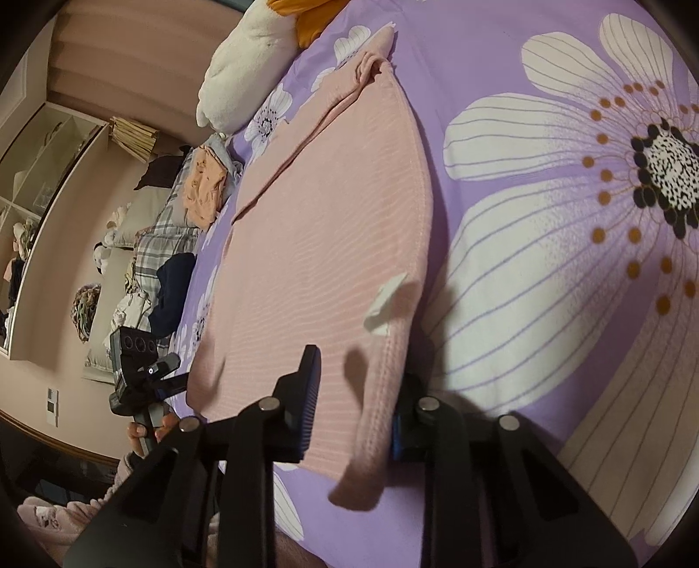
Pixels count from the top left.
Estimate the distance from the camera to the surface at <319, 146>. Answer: 25.1 centimeters
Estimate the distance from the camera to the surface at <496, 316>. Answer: 8.3 centimeters
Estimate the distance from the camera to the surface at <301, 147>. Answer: 30.0 centimeters
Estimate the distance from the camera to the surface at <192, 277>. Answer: 78.6 centimeters
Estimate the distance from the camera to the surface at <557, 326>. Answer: 6.6 centimeters
